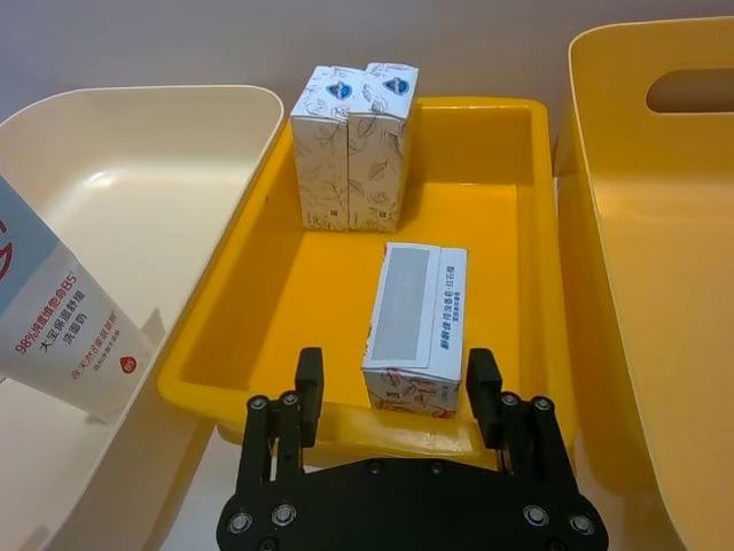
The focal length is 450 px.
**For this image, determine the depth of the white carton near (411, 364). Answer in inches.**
approximately 6.2 inches

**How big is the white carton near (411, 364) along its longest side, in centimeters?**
approximately 6.7 centimeters

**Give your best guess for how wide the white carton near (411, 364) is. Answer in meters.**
approximately 0.034 meters

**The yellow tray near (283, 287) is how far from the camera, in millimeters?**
approximately 313 millimeters

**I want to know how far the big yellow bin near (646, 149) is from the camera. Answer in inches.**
approximately 12.4 inches

